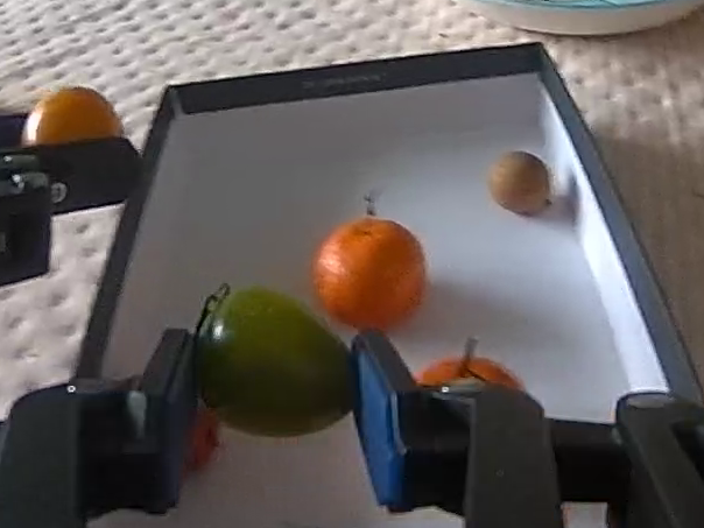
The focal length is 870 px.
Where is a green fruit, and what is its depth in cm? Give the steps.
Position in the image: (270, 370)
Edges: (275, 291), (275, 436)
Apparent span = 436 - 291 = 145 px
Real span ≈ 2.4 cm
Distance from the camera = focal length · real span / apparent span = 870 · 2.4 / 145 = 14.4 cm
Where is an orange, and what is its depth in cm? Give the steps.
Position in the image: (77, 112)
Edges: (27, 119), (114, 109)
Apparent span = √((114 - 27)² + (119 - 109)²) = 88 px
Real span ≈ 2.6 cm
Distance from the camera = focal length · real span / apparent span = 870 · 2.6 / 88 = 25.7 cm
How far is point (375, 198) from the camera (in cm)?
36.0
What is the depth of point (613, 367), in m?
0.262
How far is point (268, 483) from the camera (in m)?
0.248
